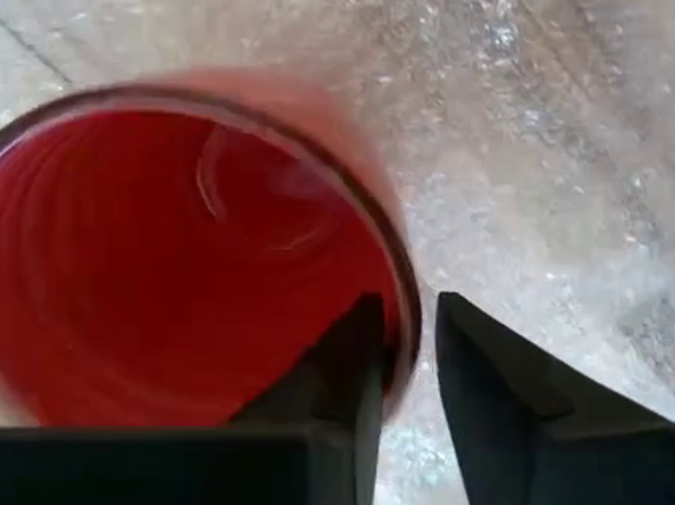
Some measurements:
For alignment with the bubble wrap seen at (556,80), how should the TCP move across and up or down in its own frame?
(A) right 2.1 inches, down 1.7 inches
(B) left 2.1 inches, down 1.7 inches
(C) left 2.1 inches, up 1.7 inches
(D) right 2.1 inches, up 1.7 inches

(D)

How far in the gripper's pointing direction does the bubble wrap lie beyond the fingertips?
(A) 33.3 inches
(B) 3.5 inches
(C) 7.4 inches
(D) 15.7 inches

(B)

